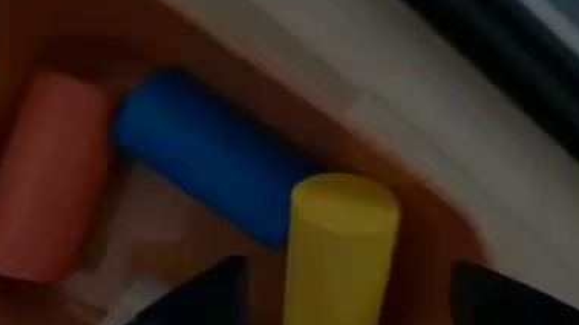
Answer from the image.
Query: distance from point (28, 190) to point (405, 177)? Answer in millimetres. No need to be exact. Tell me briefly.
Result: Roughly 111 mm in a straight line.
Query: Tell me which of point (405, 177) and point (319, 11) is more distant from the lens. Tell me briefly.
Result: I think point (319, 11).
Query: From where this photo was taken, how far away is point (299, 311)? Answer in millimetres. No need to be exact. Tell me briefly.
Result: It's roughly 139 mm from the lens.
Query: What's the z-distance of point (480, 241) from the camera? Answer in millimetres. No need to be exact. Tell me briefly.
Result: Around 130 mm.
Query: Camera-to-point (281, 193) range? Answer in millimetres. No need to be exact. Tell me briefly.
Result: I'd say 152 mm.
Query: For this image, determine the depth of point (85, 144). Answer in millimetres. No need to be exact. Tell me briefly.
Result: About 157 mm.
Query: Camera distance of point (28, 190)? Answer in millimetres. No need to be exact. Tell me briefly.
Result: That's 151 mm.
